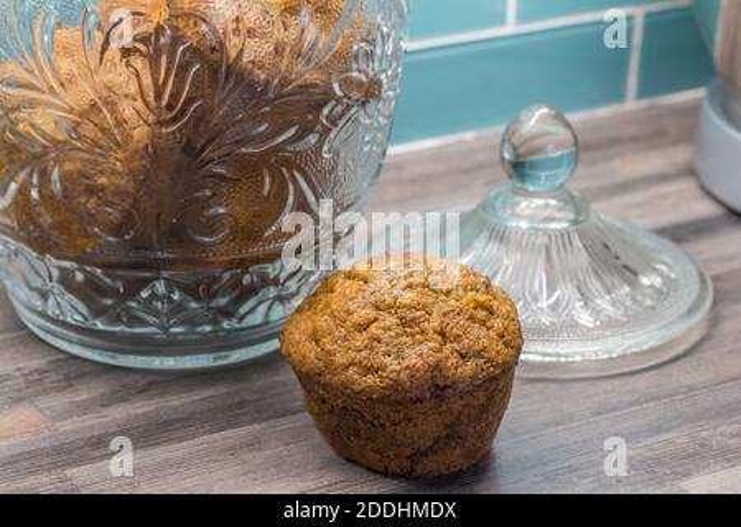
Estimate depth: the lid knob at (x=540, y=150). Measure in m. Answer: 0.778m
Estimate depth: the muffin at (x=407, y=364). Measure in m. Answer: 0.672m
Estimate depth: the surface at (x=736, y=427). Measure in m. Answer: 0.717m
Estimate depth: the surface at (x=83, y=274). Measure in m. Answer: 0.739m
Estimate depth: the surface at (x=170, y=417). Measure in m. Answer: 0.726m
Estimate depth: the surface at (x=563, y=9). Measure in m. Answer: 0.935m
